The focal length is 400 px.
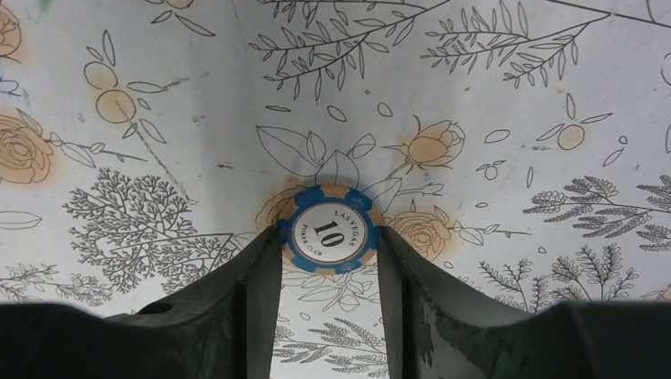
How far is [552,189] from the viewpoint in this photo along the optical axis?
145mm

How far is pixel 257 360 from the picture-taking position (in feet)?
0.306

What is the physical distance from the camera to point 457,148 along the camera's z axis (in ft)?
0.446

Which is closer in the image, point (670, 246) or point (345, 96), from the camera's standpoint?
point (345, 96)

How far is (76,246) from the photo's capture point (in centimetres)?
15.4

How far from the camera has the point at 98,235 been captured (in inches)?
5.95

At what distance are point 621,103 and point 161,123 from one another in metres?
0.151

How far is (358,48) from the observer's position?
11.9cm

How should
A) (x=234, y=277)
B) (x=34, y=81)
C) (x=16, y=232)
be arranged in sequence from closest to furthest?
1. (x=234, y=277)
2. (x=34, y=81)
3. (x=16, y=232)

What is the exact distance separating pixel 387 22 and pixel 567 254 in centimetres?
11.8

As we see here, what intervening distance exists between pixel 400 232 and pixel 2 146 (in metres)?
0.143

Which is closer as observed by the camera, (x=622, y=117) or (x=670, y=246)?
(x=622, y=117)

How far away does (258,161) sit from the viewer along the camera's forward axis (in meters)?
0.137

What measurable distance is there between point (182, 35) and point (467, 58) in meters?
0.086

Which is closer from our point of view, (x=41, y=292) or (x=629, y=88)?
(x=629, y=88)

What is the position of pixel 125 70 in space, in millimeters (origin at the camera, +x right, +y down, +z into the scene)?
(-65, -37, 120)

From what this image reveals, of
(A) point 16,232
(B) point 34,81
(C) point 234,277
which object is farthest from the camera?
(A) point 16,232

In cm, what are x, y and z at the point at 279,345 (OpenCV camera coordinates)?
(-2.6, 7.3, 18.5)

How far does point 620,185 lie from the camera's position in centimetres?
14.5

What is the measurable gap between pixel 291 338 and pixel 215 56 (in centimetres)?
12.7

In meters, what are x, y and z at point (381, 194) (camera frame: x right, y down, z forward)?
(0.017, 0.002, 0.144)

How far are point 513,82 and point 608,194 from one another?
6.1 centimetres

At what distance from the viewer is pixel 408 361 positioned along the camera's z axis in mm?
83
